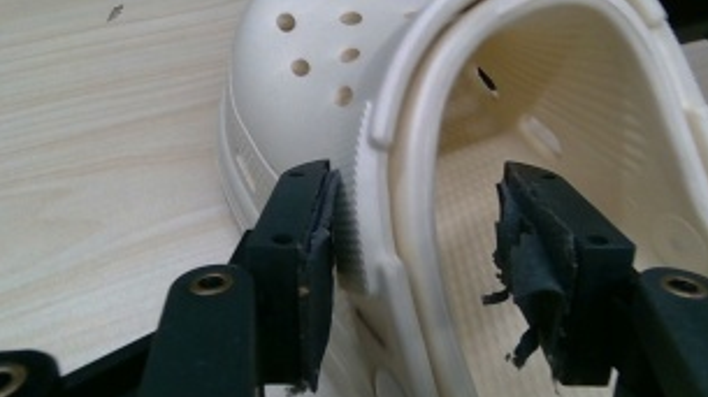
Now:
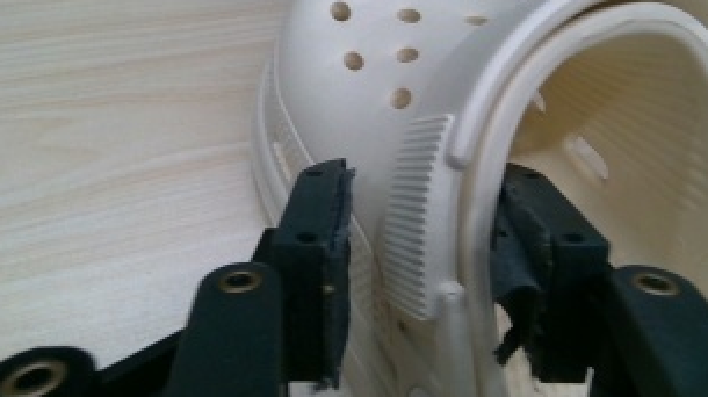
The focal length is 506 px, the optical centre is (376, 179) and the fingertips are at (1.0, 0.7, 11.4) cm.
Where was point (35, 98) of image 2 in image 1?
[33, 170]
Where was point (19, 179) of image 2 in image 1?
[20, 259]
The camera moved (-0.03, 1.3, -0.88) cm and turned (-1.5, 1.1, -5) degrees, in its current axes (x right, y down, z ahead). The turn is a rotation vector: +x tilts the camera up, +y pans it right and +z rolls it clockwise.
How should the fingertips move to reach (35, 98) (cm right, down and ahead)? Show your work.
Match in image 1: (33, 170)
Lens distortion: small
Without the rotation = (33, 170) rotated by (1.5, -1.1, 5) degrees = (21, 126)
Shift in y = 126 - 98 = 28 px
Pixels from centre = 126 - 179 = -53 px
Depth = (focal length · move down - pixels from centre · move ahead) / shift = (506 · 1.3 - (-53) · (-0.88)) / 28 = (657.8 - 46.64) / 28 = 611.16 / 28 = 21.8 cm
Right of the camera = (x - centre x) · depth / focal length = (35 - 376) · 21.8 / 506 = -14.7 cm
Down from the camera = (y - centre y) · depth / focal length = (98 - 179) · 21.8 / 506 = -3.5 cm
Offset = (right, down, depth) - fingertips = (-14.7, -3.5, 21.8) - (1.0, 0.7, 11.4) = (-15.7, -4.2, 10.4) cm
Between the fingers? no
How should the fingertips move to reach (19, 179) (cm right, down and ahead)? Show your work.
Match in image 1: (20, 259)
Lens distortion: small
Without the rotation = (20, 259) rotated by (1.5, -1.1, 5) degrees = (1, 214)
Shift in y = 214 - 179 = 35 px
Pixels from centre = 214 - 179 = 35 px
Depth = (focal length · move down - pixels from centre · move ahead) / shift = (506 · 1.3 - 35 · (-0.88)) / 35 = (657.8 - (-30.8)) / 35 = 688.6 / 35 = 19.7 cm
Right of the camera ≈ -14.1 cm
Down from the camera ≈ 0.0 cm
Offset = (right, down, depth) - fingertips = (-14.1, 0.0, 19.7) - (1.0, 0.7, 11.4) = (-15.1, -0.7, 8.3) cm
Between the fingers? no
